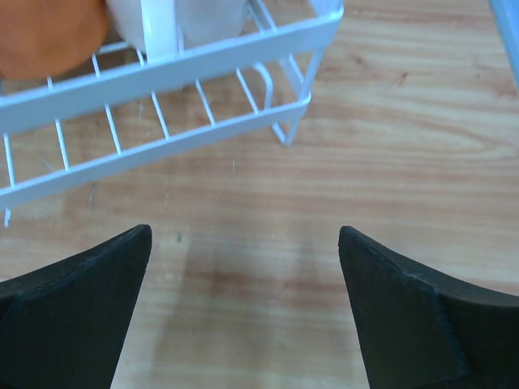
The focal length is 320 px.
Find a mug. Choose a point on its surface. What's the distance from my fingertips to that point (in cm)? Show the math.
Where the fingertips would meet: pixel (243, 233), depth: about 14.9 cm
Mug: pixel (147, 23), depth: about 13.5 cm
Forward = object depth - fingertip depth = 13.5 - 14.9 = -1.4 cm
Right of the fingertips: about -4.1 cm
Down from the fingertips: about -9.2 cm
Distance = sqrt(forward^2 + right^2 + down^2) = sqrt((-1.4)^2 + (-4.1)^2 + (-9.2)^2) = 10.2 cm
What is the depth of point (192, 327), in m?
0.18
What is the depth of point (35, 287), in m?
0.08
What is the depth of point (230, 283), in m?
0.19
